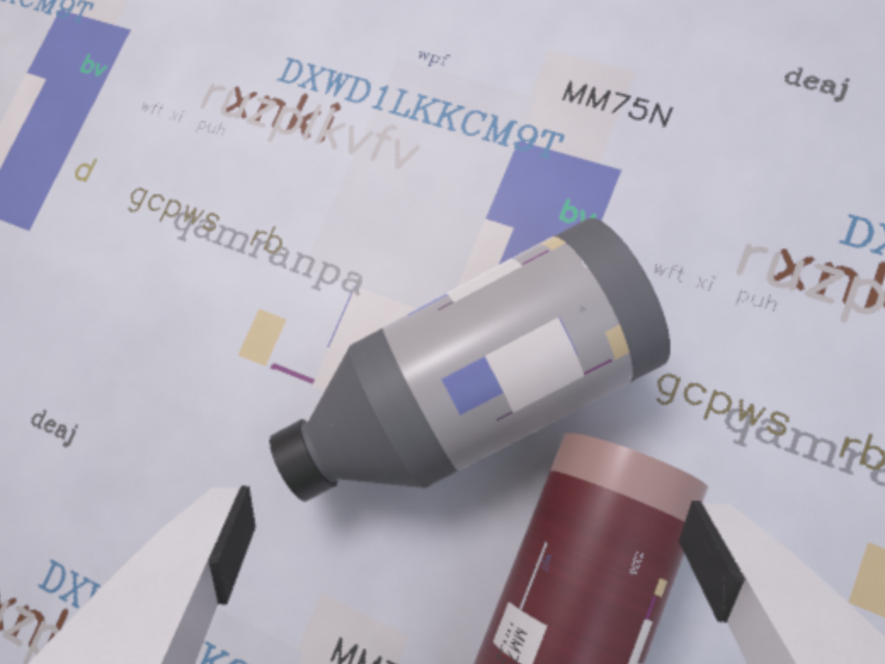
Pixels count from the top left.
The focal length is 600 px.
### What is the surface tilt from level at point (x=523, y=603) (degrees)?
48°.

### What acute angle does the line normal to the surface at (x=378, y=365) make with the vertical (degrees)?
22°.

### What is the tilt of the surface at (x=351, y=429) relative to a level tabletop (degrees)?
34°.

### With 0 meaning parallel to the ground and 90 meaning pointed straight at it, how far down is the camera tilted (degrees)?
73°.

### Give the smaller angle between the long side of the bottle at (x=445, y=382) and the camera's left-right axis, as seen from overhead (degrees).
27°.

